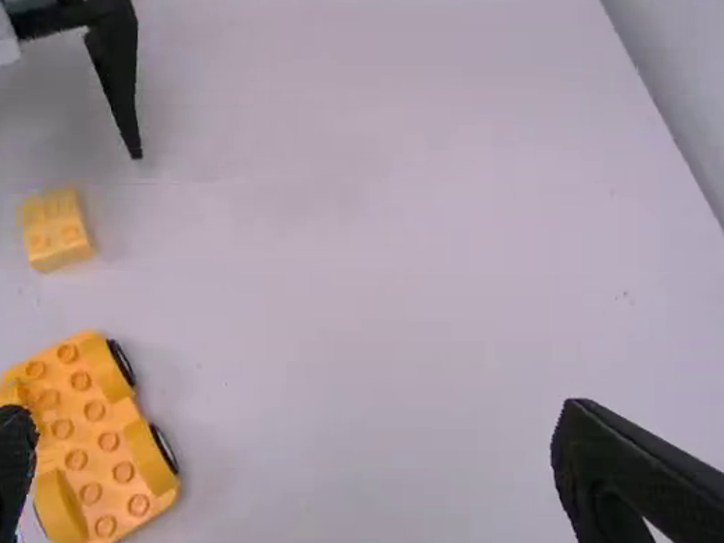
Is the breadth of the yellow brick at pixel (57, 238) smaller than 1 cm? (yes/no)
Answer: No
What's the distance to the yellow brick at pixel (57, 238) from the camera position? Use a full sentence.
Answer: From the viewpoint of this photo, the yellow brick at pixel (57, 238) is 29.9 cm away.
